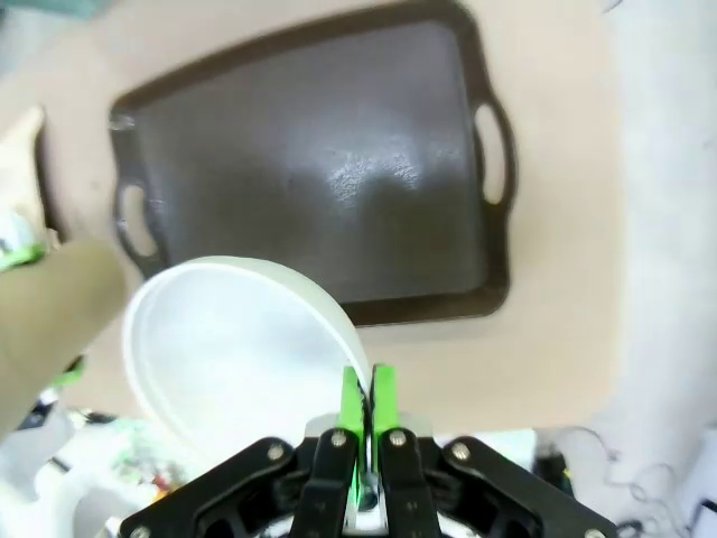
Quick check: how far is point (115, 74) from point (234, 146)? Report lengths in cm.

The distance separating point (115, 74) and point (234, 146) is roughly 19.8cm.

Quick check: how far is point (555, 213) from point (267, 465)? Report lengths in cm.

The distance separating point (555, 213) and point (267, 465) is roughly 33.8cm.

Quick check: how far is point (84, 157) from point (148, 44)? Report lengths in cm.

The distance separating point (84, 157) and point (148, 44) is roughly 17.1cm.

